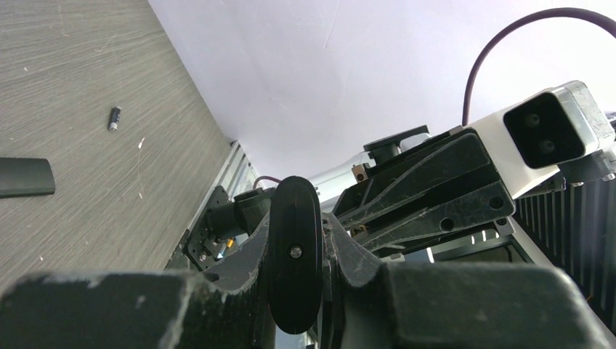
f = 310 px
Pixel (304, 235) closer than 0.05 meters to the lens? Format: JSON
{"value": false}
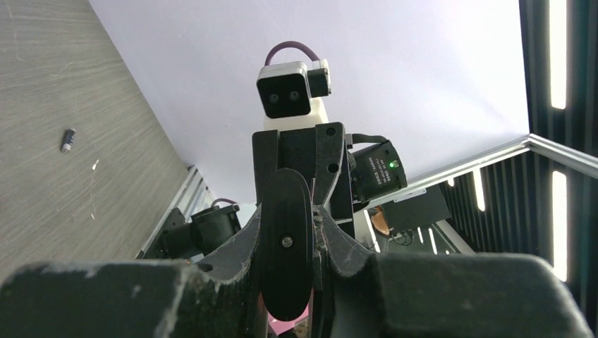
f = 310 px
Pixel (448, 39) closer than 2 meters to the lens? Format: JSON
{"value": true}
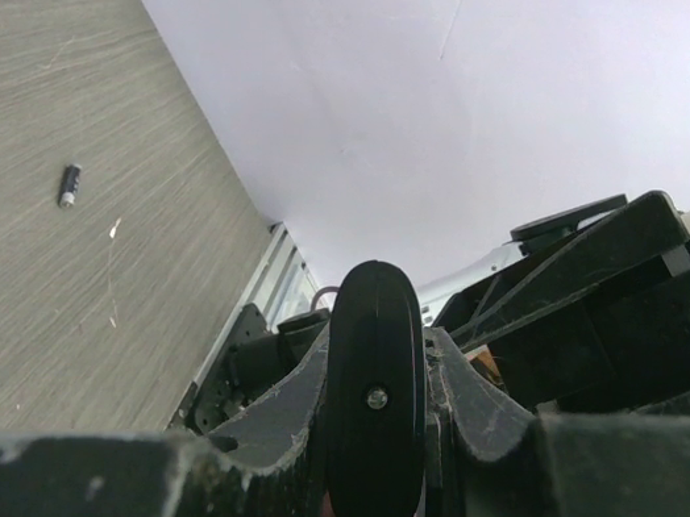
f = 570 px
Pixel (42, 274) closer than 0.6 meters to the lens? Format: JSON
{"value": true}
